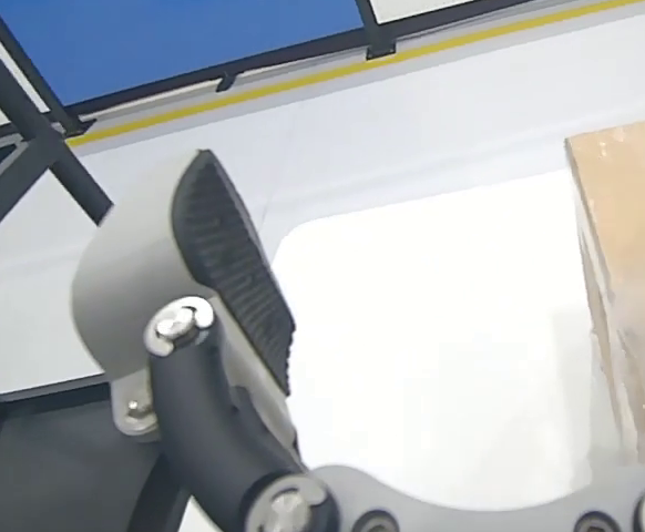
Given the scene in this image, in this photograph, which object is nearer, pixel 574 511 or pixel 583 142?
pixel 574 511

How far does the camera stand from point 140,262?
8.7 cm

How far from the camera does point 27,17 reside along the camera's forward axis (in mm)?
2322

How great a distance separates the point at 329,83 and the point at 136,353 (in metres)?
2.245

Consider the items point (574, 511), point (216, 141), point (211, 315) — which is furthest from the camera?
point (216, 141)

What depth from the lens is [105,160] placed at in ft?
7.648

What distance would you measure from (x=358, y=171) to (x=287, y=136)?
0.440 m

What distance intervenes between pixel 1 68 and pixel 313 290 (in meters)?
0.328

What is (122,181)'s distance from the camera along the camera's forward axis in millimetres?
2156

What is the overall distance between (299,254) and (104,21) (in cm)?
221.4

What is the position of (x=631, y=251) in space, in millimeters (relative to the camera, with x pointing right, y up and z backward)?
(109, 3, -174)

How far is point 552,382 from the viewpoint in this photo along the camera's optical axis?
0.334 metres

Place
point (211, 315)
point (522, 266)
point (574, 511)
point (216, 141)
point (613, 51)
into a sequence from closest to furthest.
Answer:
point (574, 511), point (211, 315), point (522, 266), point (613, 51), point (216, 141)

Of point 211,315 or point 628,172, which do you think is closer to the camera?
point 211,315

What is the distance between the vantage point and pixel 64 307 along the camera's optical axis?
1.707m

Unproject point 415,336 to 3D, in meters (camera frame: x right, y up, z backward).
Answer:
(0.068, -0.053, -0.406)

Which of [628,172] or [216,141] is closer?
[628,172]

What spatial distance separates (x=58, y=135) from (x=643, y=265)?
0.539m

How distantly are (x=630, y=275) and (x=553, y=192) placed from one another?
0.986 ft

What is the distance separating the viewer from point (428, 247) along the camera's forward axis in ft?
1.507

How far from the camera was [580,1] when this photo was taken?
196.3 centimetres

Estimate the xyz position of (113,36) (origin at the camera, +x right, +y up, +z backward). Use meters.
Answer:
(-0.867, 0.949, -2.344)

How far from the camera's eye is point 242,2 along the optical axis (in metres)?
2.193
